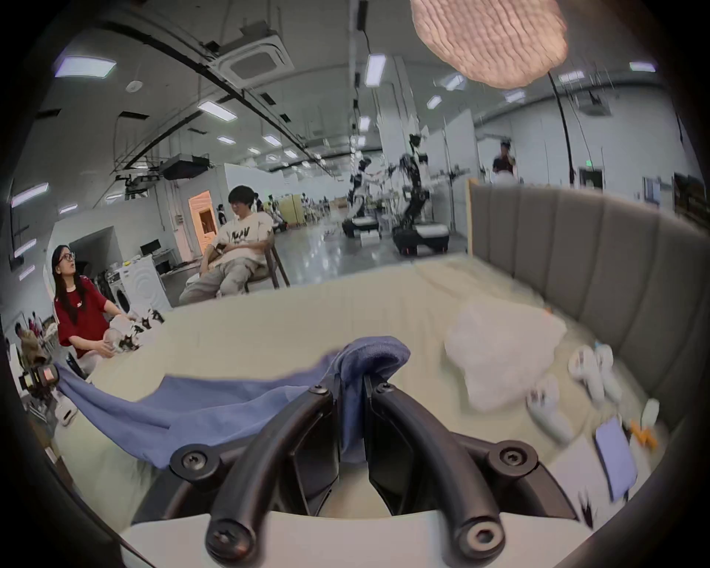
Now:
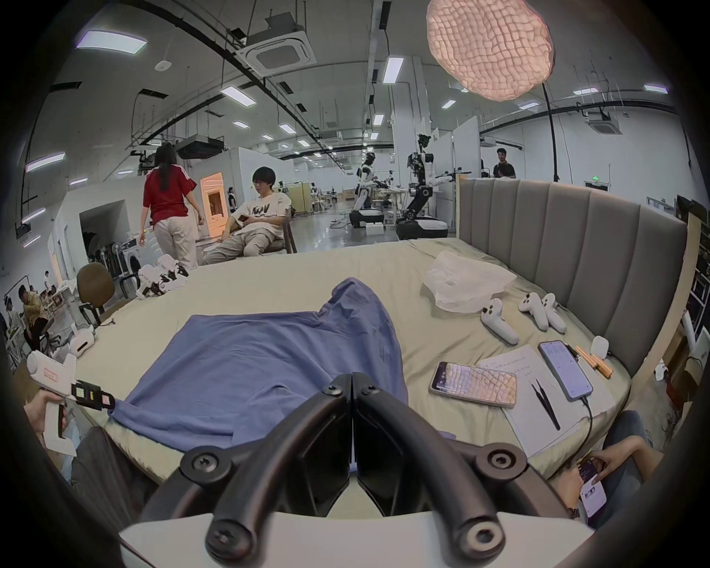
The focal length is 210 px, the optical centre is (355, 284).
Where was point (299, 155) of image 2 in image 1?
[287, 166]
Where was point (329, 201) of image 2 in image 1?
[322, 210]
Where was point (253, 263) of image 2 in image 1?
[229, 306]
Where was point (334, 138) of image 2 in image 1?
[321, 146]
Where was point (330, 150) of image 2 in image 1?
[318, 158]
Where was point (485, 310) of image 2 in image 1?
[534, 396]
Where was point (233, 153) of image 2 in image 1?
[219, 170]
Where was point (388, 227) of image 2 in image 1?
[383, 235]
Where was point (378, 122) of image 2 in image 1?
[364, 126]
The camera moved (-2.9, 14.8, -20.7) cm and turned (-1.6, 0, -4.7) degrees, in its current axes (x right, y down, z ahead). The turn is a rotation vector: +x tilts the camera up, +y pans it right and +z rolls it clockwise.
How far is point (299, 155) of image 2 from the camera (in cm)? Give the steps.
In image 1: (287, 166)
Lens distortion: too large to triangulate
Depth by eye ≈ 652.9 cm
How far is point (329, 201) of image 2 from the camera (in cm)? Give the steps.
In image 1: (322, 210)
Lens distortion: small
With the camera's turn undone = (322, 210) rotated by (1.6, 0, 4.7) degrees = (328, 201)
Parallax in x = 328 - 329 = -1 px, too small to triangulate
Depth by eye ≈ 680.2 cm
